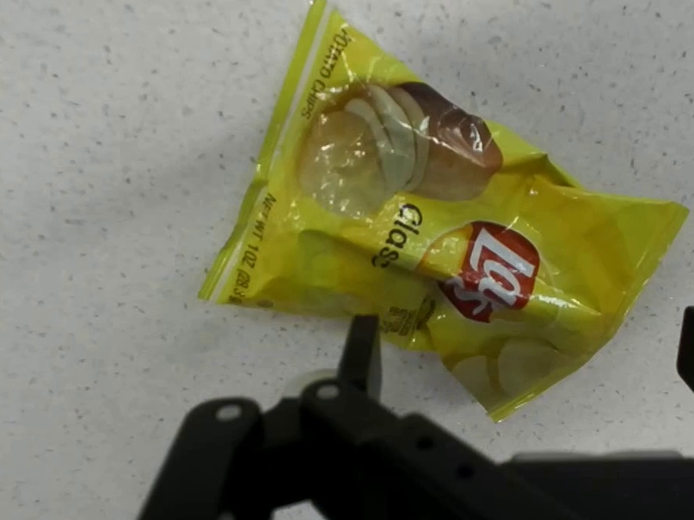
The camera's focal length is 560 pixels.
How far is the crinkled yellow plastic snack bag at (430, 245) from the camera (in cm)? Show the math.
Real size ≈ 15.5 cm
Opposite edges: (262, 148), (603, 344)
Apparent size = sqrt((603 - 262)^2 + (344 - 148)^2) = 393 px
Depth = focal length * real size / apparent size = 560 * 15.5 / 393 = 22.1 cm
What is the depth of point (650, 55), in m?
0.218
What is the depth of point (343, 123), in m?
0.204
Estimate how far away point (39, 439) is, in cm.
28.1
